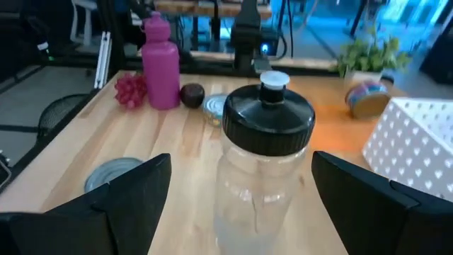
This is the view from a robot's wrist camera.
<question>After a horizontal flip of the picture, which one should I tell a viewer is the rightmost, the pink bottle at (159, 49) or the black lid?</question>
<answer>The pink bottle.</answer>
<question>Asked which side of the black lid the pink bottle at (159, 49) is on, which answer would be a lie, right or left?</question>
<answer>Right.</answer>
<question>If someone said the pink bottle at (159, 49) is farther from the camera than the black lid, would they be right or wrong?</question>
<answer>Right.</answer>
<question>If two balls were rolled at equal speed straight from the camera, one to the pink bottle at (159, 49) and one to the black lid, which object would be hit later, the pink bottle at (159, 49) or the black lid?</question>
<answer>The pink bottle.</answer>
